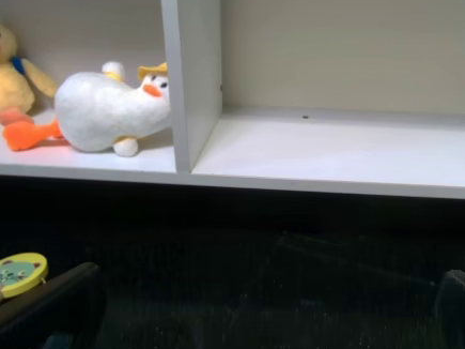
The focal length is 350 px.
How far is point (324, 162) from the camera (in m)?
0.347
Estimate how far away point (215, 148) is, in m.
0.367
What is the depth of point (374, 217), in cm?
40.3
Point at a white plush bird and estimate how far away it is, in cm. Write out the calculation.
Location: (110, 114)
Opposite edges: (85, 150), (88, 73)
Size in the image = √((88 - 85)² + (150 - 73)²) = 77 px
Actual size ≈ 7.2 cm
Distance = focal length × actual size / size in the image = 350 × 7.2 / 77 = 32.7 cm
